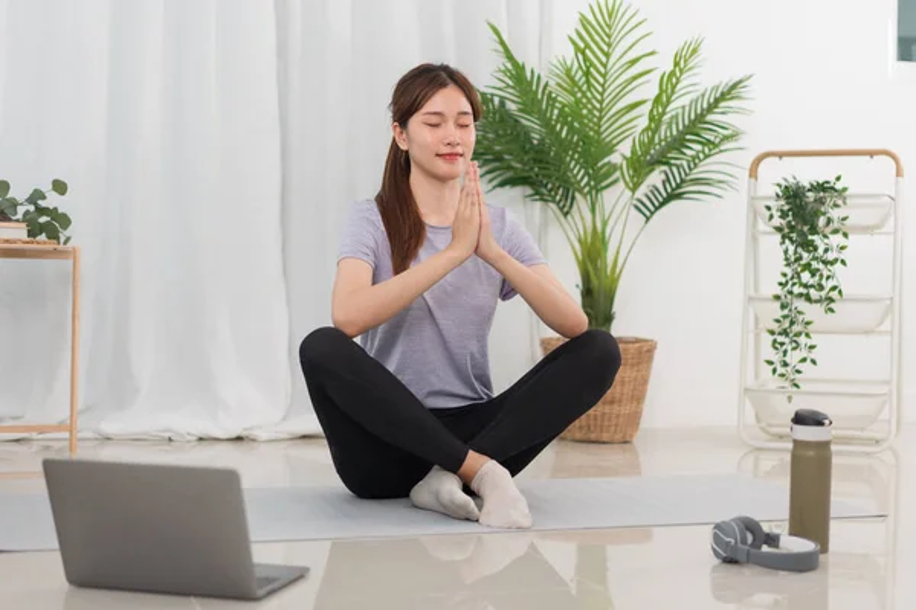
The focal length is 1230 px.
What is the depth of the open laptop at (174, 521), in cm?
165.8
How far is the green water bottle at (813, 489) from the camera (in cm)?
193.8
